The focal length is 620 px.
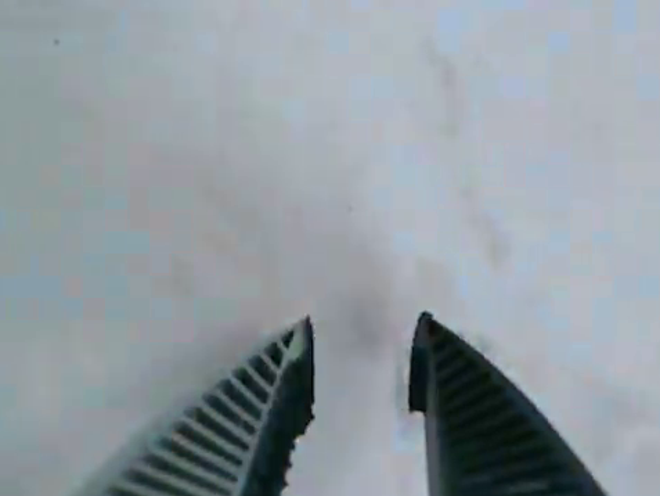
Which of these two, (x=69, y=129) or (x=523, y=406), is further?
(x=69, y=129)

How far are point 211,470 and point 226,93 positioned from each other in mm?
78

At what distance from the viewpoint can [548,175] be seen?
0.130m

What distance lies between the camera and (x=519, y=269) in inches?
5.22

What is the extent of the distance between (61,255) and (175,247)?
25mm

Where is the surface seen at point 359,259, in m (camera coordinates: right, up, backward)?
(0.006, -0.003, -0.135)

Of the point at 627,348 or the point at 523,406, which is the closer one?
the point at 523,406

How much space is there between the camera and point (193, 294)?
0.138 meters

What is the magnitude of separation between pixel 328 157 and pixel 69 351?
0.235ft

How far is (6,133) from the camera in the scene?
138 mm

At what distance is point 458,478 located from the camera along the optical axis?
0.286 ft

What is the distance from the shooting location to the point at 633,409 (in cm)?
13.4

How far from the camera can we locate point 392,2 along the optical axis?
0.129m

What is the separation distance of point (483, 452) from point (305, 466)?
0.194 ft

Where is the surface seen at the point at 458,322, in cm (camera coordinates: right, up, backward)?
(2.8, -1.6, -13.5)

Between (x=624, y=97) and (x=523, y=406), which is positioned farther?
(x=624, y=97)

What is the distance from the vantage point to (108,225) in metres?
0.138

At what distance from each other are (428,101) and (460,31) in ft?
0.052

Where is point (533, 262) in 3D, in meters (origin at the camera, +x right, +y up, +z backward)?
(0.043, -0.003, -0.132)

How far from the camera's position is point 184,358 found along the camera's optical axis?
0.458 ft

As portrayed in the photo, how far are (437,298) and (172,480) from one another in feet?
0.223
